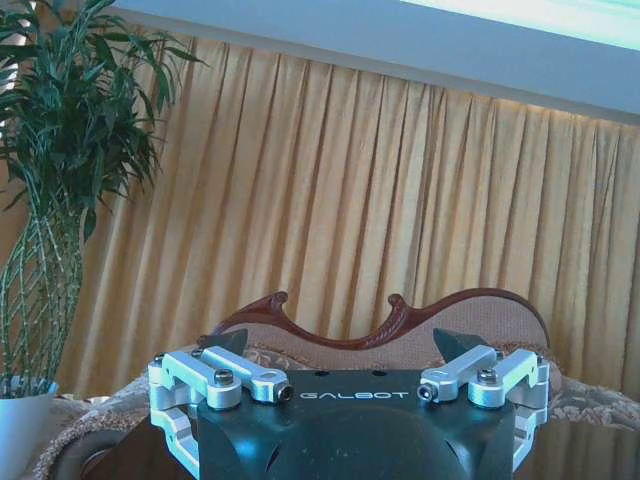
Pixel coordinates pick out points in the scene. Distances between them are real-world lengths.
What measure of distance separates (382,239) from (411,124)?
77.0 centimetres

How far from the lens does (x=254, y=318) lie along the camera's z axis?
1843 mm

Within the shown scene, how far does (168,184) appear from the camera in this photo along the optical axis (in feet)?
7.870

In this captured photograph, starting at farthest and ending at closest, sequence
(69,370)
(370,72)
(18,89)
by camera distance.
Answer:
(370,72), (69,370), (18,89)

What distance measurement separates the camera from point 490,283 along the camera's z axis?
2.513 m

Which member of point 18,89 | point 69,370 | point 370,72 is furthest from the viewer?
point 370,72

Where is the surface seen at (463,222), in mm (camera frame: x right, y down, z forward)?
(931, -144, 2565)

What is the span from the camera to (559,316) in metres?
2.558

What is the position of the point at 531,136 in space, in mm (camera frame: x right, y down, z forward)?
(1420, -729, 2634)

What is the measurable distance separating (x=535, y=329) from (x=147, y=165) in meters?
2.069

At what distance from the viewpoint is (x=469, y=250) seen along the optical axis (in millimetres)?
2534

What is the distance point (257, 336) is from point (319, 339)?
29.5 centimetres

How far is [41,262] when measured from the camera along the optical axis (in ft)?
5.335

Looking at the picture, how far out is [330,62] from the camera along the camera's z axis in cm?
251.1

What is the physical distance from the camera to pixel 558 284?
2.579 m

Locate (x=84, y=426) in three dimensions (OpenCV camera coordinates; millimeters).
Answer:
(-526, 406, 869)

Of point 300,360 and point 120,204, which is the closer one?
point 300,360

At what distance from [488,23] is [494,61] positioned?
1.167 ft

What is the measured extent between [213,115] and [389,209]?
1245mm

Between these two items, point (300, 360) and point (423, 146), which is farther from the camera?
point (423, 146)

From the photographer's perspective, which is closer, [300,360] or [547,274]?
[300,360]

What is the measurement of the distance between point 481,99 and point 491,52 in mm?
627

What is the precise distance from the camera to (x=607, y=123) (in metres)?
2.691
